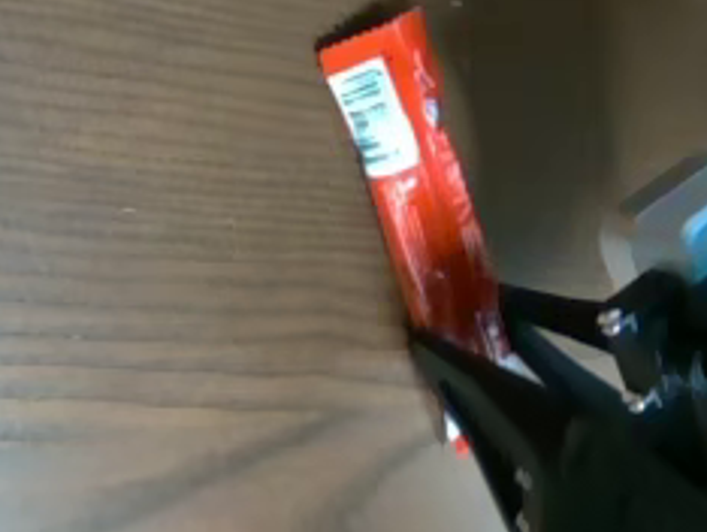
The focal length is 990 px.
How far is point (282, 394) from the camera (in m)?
0.286
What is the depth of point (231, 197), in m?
0.261
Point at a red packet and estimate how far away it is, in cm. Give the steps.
Location: (385, 74)
Endpoints: (379, 211), (465, 182)
Size in the image = sqrt((465 - 379)**2 + (211 - 182)**2) = 91 px
Actual size ~ 2.6 cm
Depth = focal length * actual size / size in the image = 990 * 2.6 / 91 = 28.3 cm
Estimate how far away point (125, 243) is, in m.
0.247
